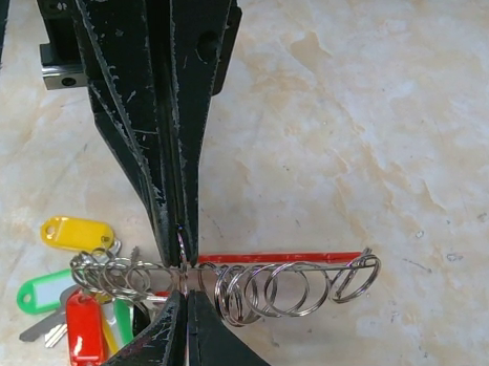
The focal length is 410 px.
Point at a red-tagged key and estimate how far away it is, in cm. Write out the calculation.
Pixel: (88, 356)
Edges: (68, 334), (101, 330)
Apparent span = sqrt((101 - 68)^2 + (334 - 330)^2) = 33 px
Actual span: about 1.9 cm
Depth = focal length * actual span / apparent span = 410 * 1.9 / 33 = 23.6 cm
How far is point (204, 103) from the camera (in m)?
0.14
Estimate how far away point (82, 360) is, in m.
0.23
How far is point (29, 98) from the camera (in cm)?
30.6
